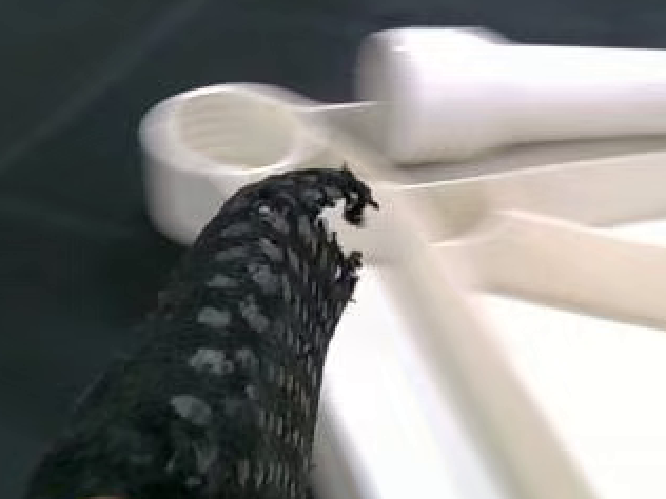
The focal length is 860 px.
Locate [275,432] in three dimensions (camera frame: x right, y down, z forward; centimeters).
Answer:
(-0.4, 1.5, 7.3)

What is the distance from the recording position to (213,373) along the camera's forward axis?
0.068 metres

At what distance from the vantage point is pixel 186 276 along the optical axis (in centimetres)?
7.9

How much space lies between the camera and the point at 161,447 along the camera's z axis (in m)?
0.063

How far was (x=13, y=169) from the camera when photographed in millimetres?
308

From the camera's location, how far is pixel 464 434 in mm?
204

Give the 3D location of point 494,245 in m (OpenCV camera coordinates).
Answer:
(0.045, -0.001, 0.235)

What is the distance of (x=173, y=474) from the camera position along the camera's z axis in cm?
6.2

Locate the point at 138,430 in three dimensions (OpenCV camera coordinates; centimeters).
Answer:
(-1.3, 1.2, 6.4)

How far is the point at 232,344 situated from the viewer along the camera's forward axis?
0.071 meters

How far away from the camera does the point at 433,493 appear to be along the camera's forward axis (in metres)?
0.192

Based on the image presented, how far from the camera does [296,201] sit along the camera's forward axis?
0.296 feet
